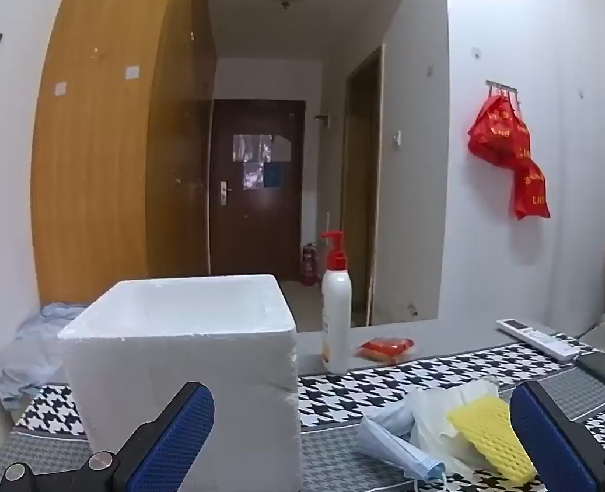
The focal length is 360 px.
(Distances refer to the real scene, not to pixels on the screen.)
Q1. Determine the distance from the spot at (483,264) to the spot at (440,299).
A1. Around 28 cm.

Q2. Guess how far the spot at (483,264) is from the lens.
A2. Close to 154 cm.

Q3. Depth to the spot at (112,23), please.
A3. The depth is 121 cm.

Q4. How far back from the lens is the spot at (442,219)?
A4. Looks like 151 cm.

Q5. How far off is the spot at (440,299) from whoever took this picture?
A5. The spot at (440,299) sits about 153 cm away.

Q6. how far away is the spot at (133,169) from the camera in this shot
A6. The camera is 134 cm from the spot at (133,169).

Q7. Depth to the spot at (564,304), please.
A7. Estimated at 169 cm.

